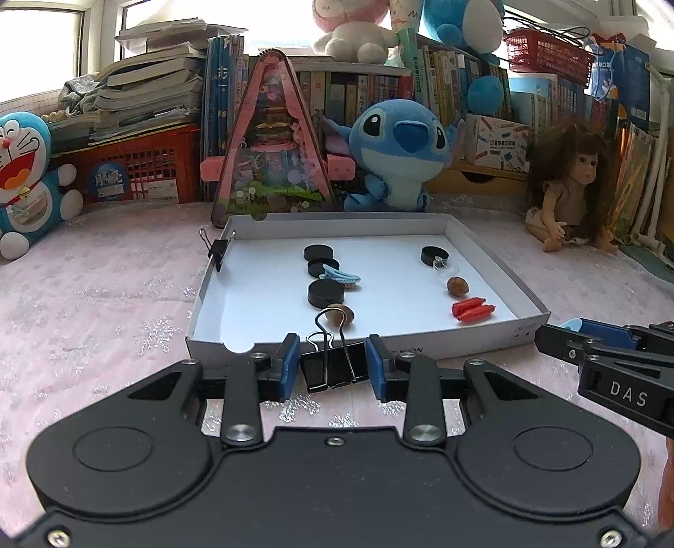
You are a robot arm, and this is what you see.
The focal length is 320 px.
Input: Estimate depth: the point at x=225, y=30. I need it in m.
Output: Approximately 0.420 m.
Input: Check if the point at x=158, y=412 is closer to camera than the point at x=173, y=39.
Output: Yes.
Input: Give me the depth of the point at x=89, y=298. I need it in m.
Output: Approximately 0.264 m.
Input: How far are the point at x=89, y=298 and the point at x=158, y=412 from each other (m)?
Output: Approximately 0.303 m.
